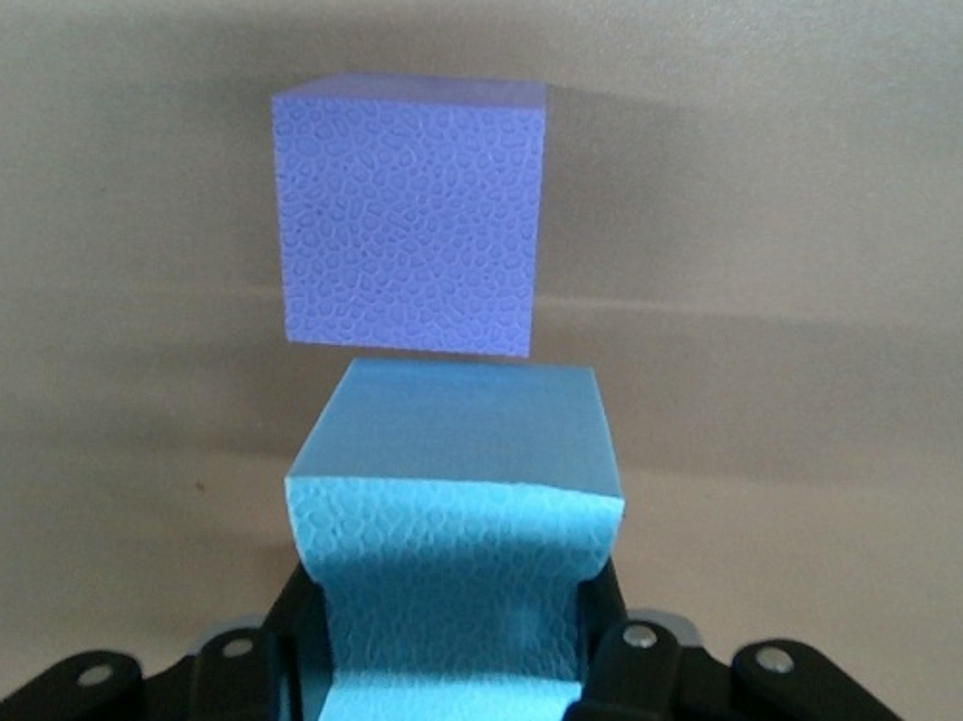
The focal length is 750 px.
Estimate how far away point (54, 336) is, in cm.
26.2
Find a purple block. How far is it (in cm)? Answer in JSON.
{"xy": [407, 175], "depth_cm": 16.7}
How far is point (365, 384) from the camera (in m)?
0.168
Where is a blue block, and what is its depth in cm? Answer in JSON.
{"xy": [453, 491], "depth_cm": 12.9}
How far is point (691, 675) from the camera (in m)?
0.113
